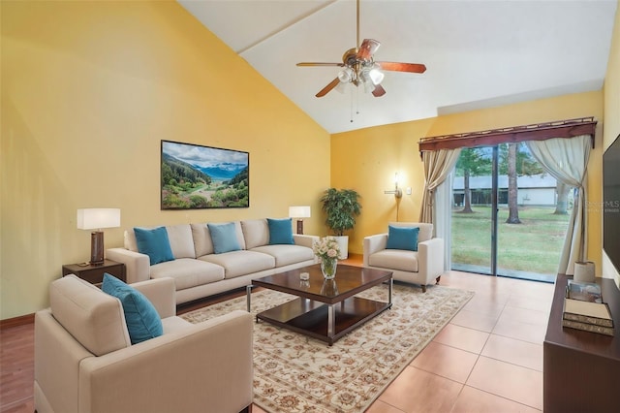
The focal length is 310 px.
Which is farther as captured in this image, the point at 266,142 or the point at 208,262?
the point at 266,142

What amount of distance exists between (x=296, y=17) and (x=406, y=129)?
2.91 meters

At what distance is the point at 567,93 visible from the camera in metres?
4.38

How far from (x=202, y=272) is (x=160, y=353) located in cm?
234

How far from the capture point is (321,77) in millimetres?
5230

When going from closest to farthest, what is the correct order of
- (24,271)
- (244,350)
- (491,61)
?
(244,350)
(24,271)
(491,61)

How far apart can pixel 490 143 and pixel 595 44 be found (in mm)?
1728

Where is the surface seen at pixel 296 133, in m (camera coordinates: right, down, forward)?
(-0.27, -1.49, 6.31)

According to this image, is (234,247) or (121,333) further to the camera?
(234,247)

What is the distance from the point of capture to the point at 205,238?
175 inches

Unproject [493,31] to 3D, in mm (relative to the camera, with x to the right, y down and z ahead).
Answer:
(2124, -2023, 3592)

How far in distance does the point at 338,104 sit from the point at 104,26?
3.72 metres

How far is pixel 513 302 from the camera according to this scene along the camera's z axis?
3.82 m

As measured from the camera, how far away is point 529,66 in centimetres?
401

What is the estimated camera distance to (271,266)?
444 cm

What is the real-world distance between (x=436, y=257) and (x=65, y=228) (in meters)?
4.66

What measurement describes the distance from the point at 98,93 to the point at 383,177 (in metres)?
4.87

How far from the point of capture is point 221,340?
5.21 feet

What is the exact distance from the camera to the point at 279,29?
443cm

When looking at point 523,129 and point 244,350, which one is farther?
point 523,129

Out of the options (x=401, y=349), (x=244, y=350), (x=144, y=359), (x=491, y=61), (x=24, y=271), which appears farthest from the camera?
(x=491, y=61)

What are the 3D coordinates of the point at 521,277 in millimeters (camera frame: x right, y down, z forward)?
(3380, 1137, 4957)

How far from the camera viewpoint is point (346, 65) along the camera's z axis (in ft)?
9.66
